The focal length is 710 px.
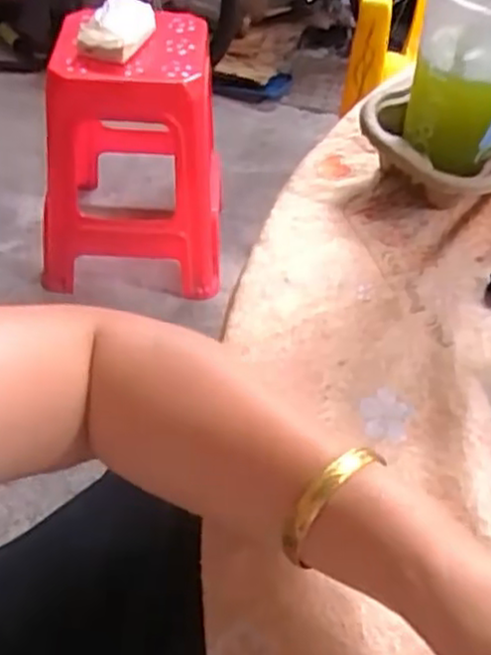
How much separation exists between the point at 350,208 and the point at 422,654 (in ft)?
0.940

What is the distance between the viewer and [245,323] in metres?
0.416

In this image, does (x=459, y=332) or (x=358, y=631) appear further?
(x=459, y=332)

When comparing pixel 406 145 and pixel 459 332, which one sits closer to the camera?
pixel 459 332

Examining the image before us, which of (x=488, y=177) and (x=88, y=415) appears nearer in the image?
(x=88, y=415)

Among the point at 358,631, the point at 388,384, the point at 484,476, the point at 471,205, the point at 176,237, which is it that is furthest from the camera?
the point at 176,237

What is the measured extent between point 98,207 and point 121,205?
0.240 feet

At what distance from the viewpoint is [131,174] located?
1.646 meters

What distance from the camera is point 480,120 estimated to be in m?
0.446

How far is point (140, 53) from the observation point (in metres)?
1.204

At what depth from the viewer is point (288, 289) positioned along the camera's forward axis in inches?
17.18

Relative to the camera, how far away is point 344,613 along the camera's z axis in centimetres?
30.8

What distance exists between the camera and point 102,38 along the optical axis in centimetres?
116.1

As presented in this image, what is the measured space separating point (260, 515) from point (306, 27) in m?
2.064

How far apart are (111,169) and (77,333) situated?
1.355 metres

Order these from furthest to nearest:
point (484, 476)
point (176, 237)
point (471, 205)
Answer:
point (176, 237) > point (471, 205) > point (484, 476)

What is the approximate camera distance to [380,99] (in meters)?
0.500

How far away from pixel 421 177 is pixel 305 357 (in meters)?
0.147

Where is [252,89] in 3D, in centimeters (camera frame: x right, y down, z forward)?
(1.5, -62.5, 188.4)

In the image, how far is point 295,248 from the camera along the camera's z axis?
457 millimetres

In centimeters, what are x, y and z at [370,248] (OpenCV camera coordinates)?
(7.9, -5.1, 46.6)

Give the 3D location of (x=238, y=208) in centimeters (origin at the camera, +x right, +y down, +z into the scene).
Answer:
(-1.8, -26.0, 156.5)

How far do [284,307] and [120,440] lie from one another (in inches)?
5.57
